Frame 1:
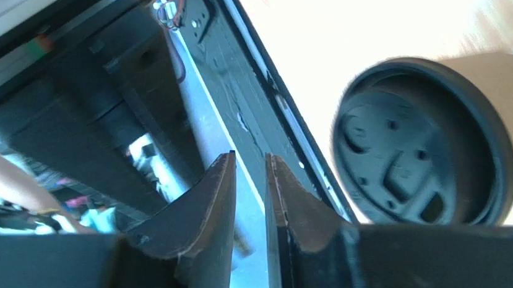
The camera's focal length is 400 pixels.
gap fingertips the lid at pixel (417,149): 0.07 metres
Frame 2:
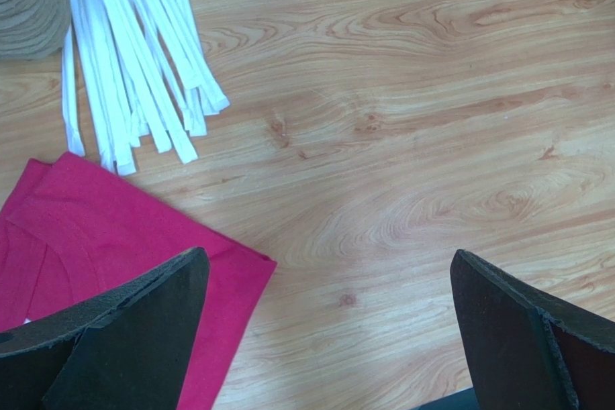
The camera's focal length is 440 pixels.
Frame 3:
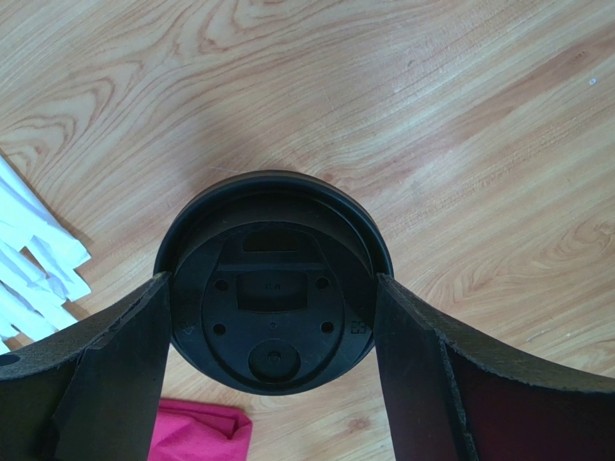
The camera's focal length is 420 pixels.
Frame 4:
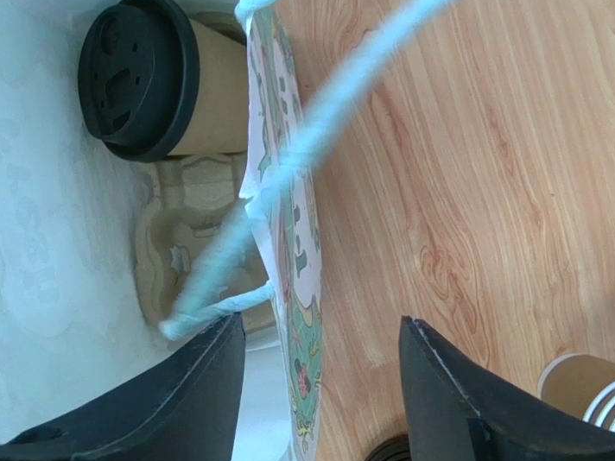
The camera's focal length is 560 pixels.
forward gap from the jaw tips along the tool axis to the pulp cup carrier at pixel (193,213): 0.20 metres
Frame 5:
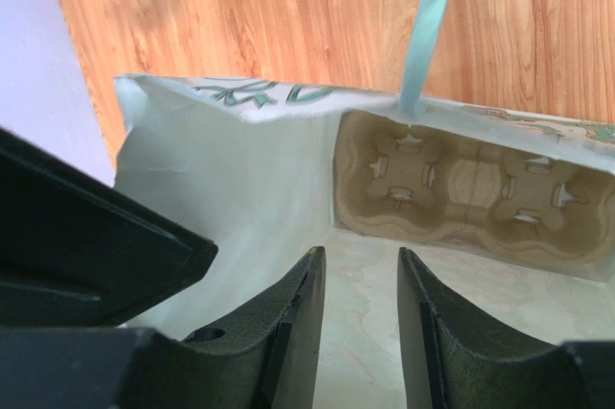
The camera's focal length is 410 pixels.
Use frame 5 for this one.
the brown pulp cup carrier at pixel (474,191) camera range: 0.31 metres
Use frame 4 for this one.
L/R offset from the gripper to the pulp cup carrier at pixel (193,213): left by 0.09 metres
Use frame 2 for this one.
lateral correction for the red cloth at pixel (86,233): left by 0.20 metres
